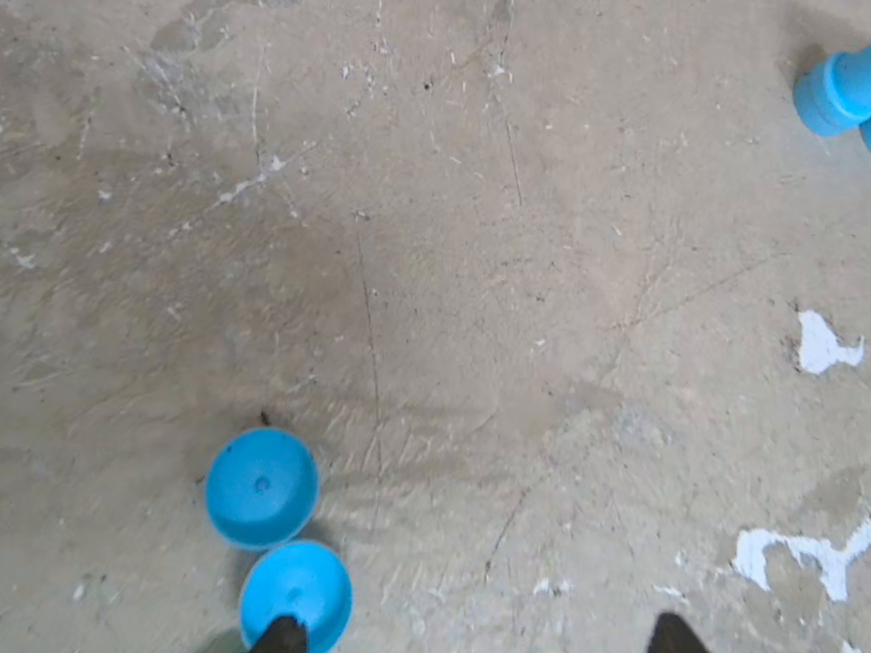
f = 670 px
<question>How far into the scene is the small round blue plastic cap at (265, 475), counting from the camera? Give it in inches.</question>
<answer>6.5 in.</answer>
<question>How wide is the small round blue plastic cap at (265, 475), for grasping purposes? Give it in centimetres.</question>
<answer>2.6 cm.</answer>
